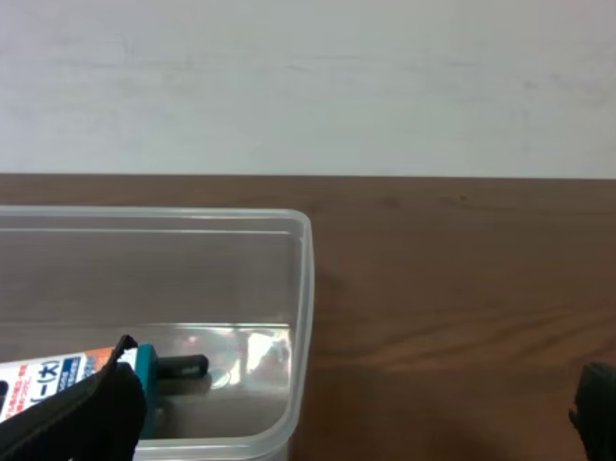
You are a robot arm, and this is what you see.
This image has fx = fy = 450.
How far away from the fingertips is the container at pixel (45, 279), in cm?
32.6 centimetres

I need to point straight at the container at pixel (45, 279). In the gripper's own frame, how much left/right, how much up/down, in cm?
22.9 centimetres left, 9.5 centimetres down

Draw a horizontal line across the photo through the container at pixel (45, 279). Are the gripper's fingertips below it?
yes

